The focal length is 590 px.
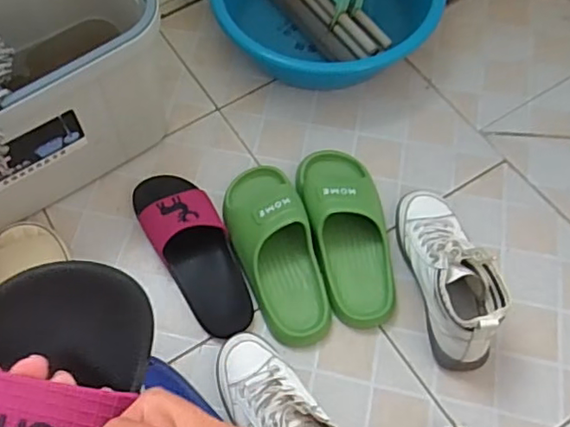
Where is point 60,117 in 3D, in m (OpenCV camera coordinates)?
(-0.270, -0.115, 0.677)

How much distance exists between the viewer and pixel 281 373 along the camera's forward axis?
674 mm

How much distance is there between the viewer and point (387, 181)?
2.848 feet

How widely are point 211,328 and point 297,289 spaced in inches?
4.82

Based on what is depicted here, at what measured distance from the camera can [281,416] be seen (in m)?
0.623

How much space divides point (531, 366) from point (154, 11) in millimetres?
616

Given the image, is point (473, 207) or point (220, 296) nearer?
point (220, 296)

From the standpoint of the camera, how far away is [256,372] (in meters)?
0.678

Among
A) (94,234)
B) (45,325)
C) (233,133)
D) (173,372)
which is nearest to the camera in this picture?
(45,325)

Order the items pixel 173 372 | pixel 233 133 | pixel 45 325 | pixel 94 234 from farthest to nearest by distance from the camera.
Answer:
pixel 233 133 > pixel 94 234 > pixel 173 372 > pixel 45 325

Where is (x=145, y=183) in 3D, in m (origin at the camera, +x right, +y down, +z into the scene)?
(-0.201, -0.043, 0.826)

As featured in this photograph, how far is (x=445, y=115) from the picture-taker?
0.931m

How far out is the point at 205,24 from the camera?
1009 mm

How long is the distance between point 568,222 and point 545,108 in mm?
200

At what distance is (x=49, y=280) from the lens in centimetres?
28.2

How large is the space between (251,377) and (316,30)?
570 mm

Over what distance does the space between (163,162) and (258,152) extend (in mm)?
143

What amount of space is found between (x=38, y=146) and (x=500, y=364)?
0.621 meters

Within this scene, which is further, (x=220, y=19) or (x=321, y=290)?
(x=220, y=19)

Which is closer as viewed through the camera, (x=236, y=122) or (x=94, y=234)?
(x=94, y=234)

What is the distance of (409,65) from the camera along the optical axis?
3.167 feet

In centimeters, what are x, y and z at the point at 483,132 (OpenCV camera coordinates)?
(29.3, -12.1, 91.1)

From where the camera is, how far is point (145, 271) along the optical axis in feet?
2.560
